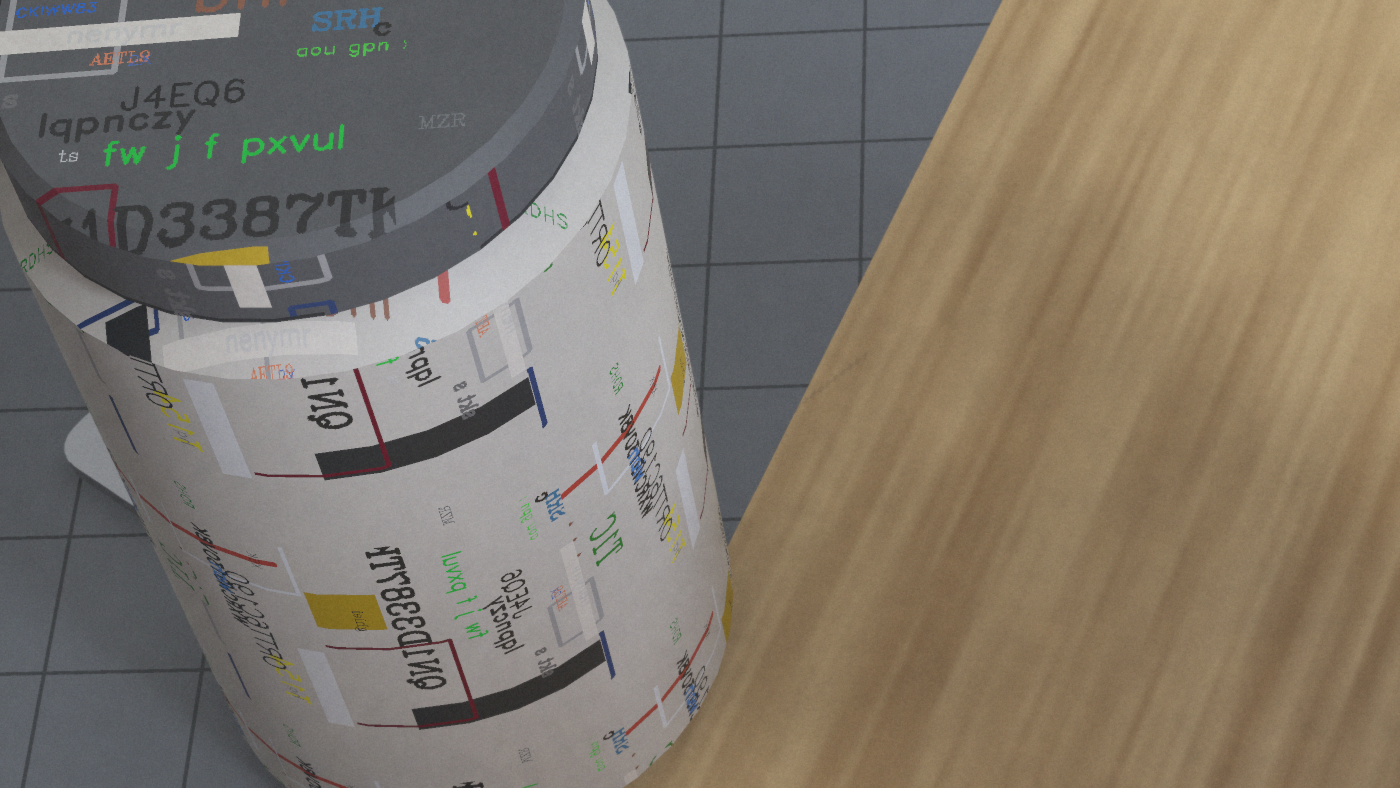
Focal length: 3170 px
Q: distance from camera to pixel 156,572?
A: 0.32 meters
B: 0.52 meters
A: B
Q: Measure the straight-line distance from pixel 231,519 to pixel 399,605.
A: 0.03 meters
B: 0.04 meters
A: A
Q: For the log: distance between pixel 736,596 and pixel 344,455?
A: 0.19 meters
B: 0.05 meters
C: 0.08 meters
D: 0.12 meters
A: D
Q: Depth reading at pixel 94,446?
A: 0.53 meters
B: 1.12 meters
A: A
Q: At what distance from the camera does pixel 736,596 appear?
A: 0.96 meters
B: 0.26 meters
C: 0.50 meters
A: C
